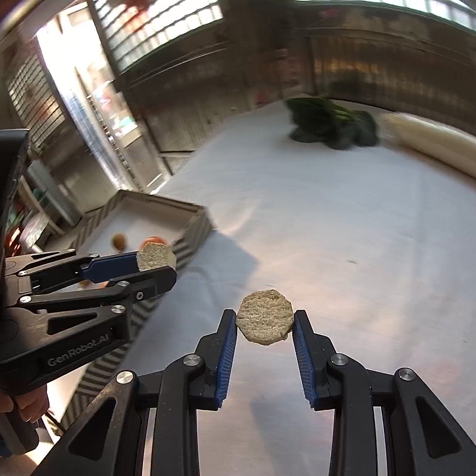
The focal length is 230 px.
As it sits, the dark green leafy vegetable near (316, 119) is 6.4 centimetres tall.
